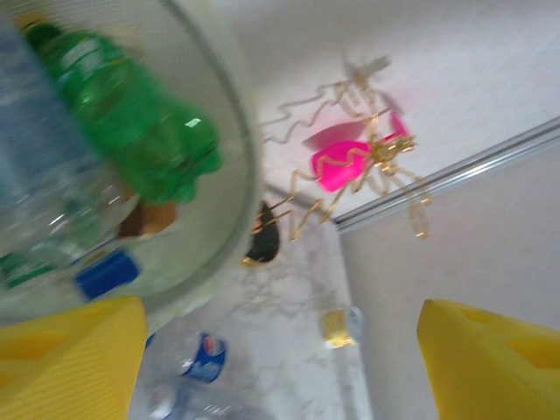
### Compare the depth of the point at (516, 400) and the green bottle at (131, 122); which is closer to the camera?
The point at (516, 400).

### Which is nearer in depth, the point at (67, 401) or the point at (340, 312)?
The point at (67, 401).

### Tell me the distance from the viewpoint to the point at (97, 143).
18.1 cm.

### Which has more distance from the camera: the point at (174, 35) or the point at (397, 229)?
The point at (397, 229).

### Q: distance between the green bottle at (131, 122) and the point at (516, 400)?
18.8 cm.

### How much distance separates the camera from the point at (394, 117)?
57.4 cm.

